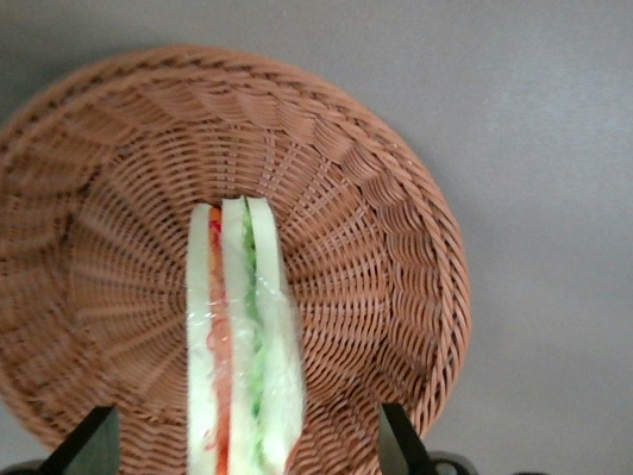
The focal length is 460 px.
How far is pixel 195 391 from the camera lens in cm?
21.4

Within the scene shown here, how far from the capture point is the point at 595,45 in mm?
259

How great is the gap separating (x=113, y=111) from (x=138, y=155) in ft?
0.13

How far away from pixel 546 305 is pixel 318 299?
155 mm

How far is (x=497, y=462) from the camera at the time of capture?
1.159 ft

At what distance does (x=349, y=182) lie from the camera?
278 mm

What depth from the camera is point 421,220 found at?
242mm

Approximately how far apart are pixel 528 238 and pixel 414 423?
0.447 feet

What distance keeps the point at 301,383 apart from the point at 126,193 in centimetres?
15.8

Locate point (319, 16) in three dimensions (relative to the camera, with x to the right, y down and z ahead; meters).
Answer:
(0.002, -0.126, 0.260)

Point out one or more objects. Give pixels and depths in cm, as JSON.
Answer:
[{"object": "basket", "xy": [87, 239], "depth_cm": 29.8}, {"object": "sandwich", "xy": [239, 351], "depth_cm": 22.2}]

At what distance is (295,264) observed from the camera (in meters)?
0.29

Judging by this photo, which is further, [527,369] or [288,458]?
[527,369]

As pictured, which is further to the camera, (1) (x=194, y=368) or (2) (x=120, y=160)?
(2) (x=120, y=160)

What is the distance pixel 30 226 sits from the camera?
10.85 inches

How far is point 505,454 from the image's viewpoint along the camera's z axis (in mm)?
351

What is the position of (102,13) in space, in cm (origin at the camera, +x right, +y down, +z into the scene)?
(-12.4, -13.0, 26.5)

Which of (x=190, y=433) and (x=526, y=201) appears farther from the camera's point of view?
(x=526, y=201)
